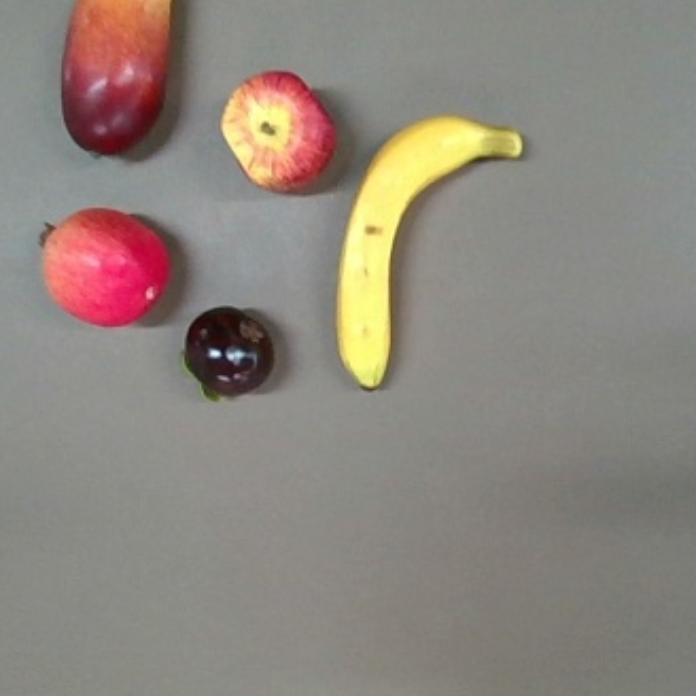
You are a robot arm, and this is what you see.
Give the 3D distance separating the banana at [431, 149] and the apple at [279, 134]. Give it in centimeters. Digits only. 9.7
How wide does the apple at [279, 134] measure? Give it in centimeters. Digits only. 6.2
